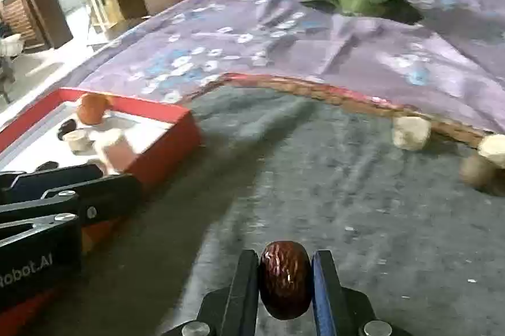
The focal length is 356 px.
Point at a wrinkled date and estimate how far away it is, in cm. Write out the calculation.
Location: (285, 287)
Opposite edges: (285, 240), (285, 320)
Size in pixels = 320 - 240 = 80 px
Physical size ≈ 2.6 cm
Depth = focal length × physical size / size in pixels = 356 × 2.6 / 80 = 11.6 cm
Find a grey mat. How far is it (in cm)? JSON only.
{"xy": [419, 253], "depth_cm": 18.8}
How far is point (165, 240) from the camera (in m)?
0.218
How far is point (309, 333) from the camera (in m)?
0.167
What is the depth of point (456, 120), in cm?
25.4
